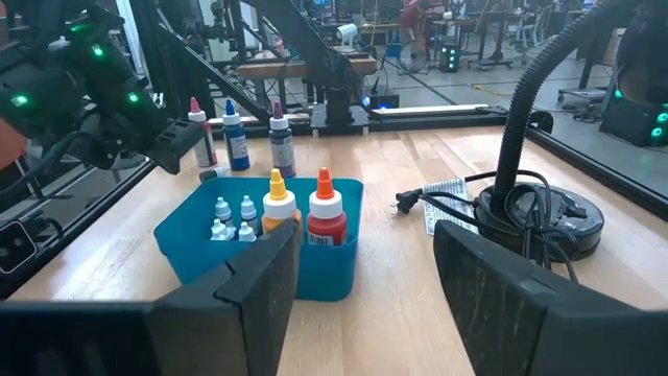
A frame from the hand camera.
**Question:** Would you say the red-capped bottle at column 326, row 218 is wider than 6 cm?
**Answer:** no

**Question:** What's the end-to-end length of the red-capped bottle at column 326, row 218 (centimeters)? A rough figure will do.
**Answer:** 6 cm

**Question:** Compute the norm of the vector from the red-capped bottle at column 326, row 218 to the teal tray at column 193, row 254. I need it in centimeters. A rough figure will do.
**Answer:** 12 cm

